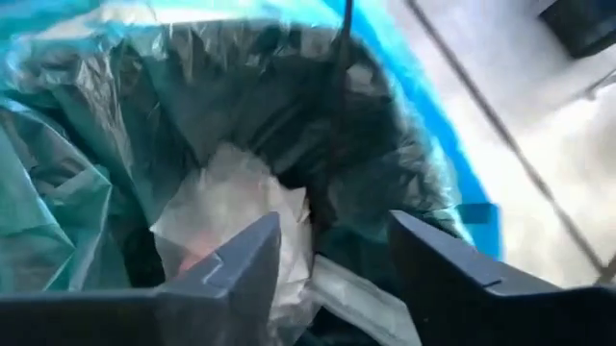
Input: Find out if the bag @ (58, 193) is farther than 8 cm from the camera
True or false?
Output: true
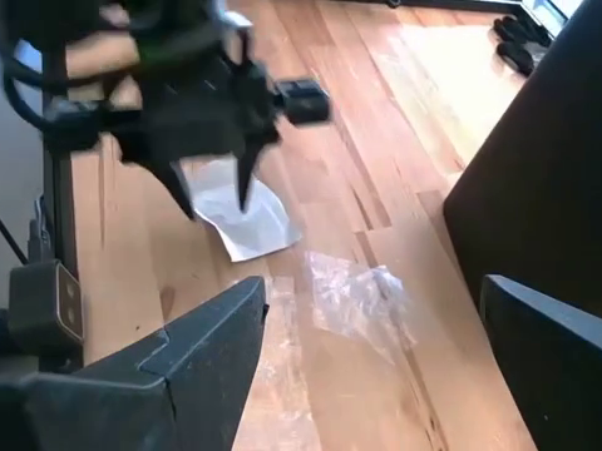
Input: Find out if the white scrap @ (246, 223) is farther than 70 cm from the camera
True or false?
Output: false
